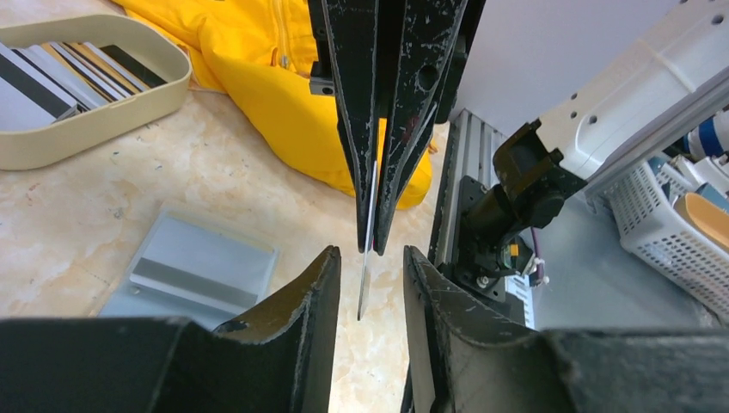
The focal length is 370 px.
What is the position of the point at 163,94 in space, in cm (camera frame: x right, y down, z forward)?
(-18.5, -10.0, 32.9)

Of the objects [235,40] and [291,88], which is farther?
[235,40]

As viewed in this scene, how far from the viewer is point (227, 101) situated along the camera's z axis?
0.41 metres

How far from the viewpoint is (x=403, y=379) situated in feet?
1.02

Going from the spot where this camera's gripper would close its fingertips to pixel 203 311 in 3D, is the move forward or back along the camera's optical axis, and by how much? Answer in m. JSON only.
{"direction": "forward", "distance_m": 0.111}

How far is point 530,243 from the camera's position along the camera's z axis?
20.65 inches

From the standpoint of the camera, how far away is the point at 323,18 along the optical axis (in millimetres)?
152

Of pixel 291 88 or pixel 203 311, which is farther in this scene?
pixel 291 88

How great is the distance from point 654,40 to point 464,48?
9.98 inches

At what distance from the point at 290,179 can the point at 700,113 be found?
2.166 ft

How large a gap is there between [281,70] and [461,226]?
0.895 feet

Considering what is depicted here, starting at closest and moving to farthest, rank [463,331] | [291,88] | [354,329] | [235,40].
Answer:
[463,331] < [354,329] < [291,88] < [235,40]

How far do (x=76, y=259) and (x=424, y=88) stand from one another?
0.26 meters

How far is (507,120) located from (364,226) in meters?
0.63

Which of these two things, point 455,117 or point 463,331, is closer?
point 463,331

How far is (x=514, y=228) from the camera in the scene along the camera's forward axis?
0.42m

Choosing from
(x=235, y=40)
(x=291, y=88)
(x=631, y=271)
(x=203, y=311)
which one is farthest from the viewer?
(x=631, y=271)

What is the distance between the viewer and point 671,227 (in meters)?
0.58

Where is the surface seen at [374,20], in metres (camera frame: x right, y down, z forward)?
(0.001, -0.066, 0.132)

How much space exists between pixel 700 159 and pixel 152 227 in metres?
1.54

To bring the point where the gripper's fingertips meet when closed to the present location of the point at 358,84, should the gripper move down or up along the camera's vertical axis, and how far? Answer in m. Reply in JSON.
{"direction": "up", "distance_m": 0.066}

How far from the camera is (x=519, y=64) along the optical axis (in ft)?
2.11

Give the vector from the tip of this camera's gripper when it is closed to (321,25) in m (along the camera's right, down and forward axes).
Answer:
(-0.021, -0.096, 0.007)

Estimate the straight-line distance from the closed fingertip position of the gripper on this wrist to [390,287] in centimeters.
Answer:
22.6

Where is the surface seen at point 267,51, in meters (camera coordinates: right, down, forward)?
(-0.128, -0.193, 0.460)

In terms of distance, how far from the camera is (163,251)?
0.27m

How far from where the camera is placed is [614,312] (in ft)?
1.72
